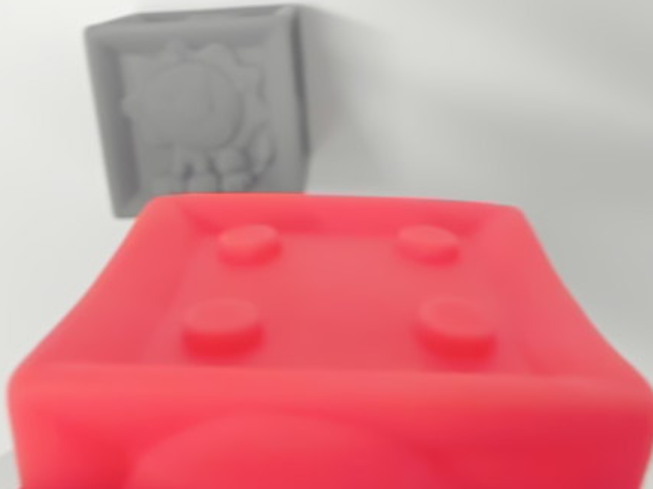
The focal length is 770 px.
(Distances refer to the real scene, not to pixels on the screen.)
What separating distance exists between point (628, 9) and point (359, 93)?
0.305 feet

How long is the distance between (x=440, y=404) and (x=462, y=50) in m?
0.21

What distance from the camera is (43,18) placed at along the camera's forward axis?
256 millimetres

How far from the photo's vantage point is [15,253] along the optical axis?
0.28m

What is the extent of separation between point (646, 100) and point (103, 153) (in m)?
0.18

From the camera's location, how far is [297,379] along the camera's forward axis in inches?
2.65

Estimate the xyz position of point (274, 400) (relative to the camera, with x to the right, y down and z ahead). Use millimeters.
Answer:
(-4, 13, 67)

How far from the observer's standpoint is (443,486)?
70 millimetres

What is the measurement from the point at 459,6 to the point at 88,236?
0.15 metres

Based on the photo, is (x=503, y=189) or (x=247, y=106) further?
(x=503, y=189)

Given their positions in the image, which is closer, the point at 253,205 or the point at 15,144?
the point at 253,205

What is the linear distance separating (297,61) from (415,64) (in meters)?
0.05

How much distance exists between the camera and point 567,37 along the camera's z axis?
253 mm

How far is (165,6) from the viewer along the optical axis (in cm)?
25.4

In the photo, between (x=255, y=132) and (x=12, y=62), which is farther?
(x=12, y=62)

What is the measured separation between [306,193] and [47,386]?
21.0 cm

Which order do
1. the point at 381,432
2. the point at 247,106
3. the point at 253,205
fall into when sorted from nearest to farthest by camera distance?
the point at 381,432 < the point at 253,205 < the point at 247,106

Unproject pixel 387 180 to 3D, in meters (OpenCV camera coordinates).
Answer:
(0.022, -0.023, 0.272)

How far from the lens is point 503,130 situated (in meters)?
0.27

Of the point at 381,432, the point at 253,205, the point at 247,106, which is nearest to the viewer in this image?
the point at 381,432

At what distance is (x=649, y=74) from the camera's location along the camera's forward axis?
257mm

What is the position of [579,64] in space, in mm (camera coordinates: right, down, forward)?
(86, -61, 256)

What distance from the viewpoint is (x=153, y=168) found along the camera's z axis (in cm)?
22.0
